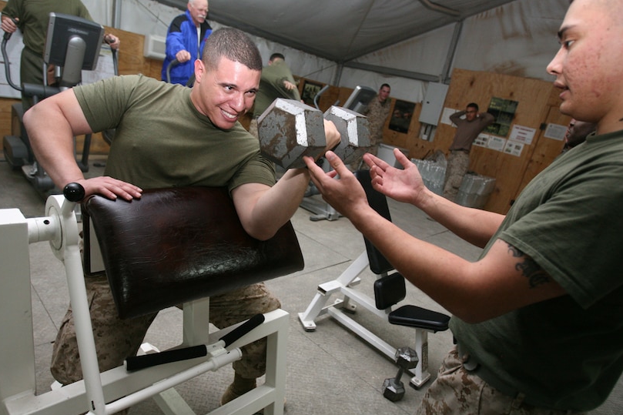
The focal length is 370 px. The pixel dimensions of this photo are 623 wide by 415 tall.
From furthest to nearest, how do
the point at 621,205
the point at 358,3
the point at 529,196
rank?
the point at 358,3, the point at 529,196, the point at 621,205

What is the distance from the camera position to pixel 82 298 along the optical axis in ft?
2.72

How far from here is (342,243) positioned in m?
3.81

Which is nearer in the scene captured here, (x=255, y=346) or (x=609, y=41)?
(x=609, y=41)

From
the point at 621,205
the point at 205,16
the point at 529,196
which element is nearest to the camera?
the point at 621,205

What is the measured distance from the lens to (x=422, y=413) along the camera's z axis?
993 mm

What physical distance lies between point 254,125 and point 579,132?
3.34 m

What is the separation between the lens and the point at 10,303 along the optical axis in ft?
2.63

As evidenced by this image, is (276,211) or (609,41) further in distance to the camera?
(276,211)

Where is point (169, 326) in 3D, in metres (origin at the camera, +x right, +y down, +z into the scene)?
(-0.82, 0.69, 2.10)

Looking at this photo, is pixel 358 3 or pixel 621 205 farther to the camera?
pixel 358 3

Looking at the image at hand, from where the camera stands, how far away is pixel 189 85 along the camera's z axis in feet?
10.8

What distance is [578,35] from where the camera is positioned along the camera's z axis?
2.39ft

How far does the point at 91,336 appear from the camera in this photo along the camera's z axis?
83 centimetres

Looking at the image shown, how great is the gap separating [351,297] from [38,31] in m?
3.62

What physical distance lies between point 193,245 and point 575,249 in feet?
2.88

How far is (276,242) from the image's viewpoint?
1.25 m

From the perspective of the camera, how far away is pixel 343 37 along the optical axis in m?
6.96

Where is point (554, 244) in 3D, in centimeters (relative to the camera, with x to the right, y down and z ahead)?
(40, 6, 63)

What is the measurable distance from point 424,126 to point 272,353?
22.2 feet

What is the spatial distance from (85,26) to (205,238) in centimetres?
260

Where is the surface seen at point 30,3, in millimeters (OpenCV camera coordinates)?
(-2505, -1809, 3321)

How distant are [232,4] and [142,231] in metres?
5.16
